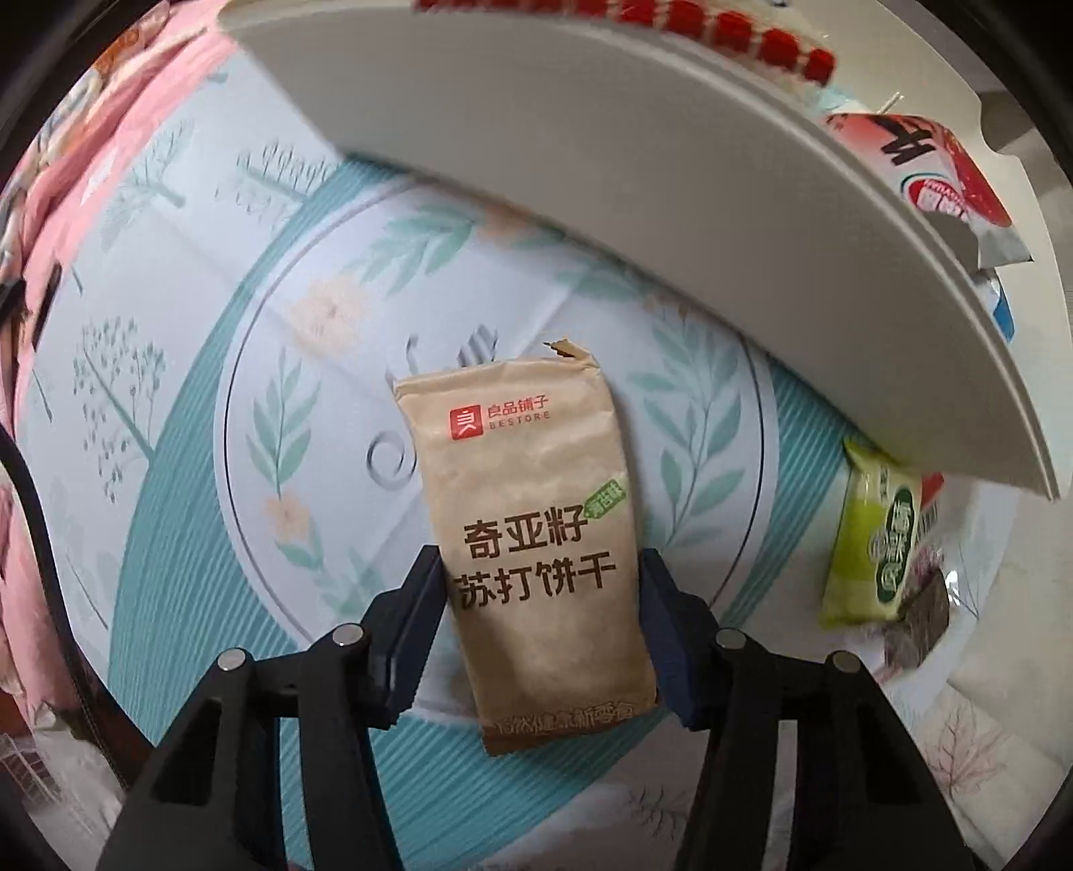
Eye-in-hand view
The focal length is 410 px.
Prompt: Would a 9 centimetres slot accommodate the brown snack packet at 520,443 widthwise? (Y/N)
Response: Y

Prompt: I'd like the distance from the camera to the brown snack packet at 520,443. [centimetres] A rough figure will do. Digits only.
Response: 11

